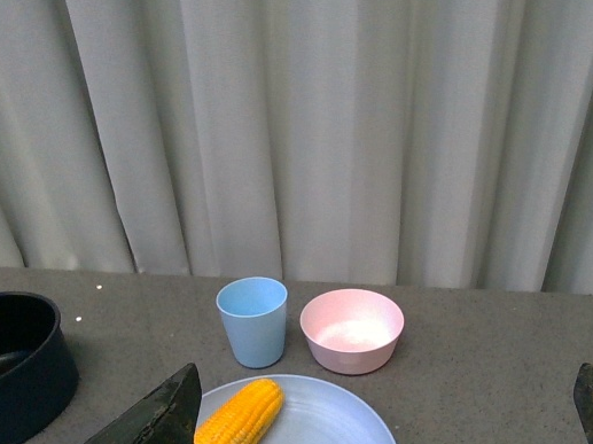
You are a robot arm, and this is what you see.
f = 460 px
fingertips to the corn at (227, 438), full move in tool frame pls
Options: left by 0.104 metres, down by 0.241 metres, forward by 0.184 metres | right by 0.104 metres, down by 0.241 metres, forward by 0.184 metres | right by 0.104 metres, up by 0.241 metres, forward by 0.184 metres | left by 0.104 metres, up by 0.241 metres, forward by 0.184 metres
left by 0.104 metres, down by 0.241 metres, forward by 0.184 metres
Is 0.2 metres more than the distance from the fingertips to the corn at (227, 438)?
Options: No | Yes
No
